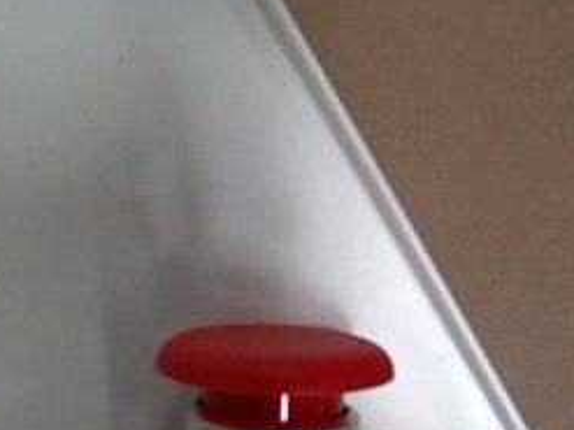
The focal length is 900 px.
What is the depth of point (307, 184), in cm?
16.8
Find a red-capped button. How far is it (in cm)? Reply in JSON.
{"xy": [266, 377], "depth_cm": 13.8}
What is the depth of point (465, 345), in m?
0.167
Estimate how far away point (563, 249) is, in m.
0.200
